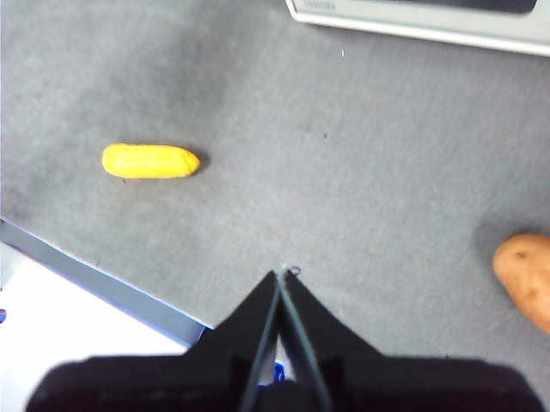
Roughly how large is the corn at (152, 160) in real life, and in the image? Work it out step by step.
True span ≈ 13.0 cm
Opposite edges: (101, 160), (199, 160)
Span in the image = 199 - 101 = 98 px
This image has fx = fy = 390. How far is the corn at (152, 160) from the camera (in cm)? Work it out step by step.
Depth = focal length · true span / span in the image = 390 · 13.0 / 98 = 51.7 cm
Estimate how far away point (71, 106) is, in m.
0.596
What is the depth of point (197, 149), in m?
0.508
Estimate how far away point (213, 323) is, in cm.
43.6
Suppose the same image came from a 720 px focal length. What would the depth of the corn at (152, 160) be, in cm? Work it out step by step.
Depth = focal length · true span / span in the image = 720 · 13.0 / 98 = 95.5 cm
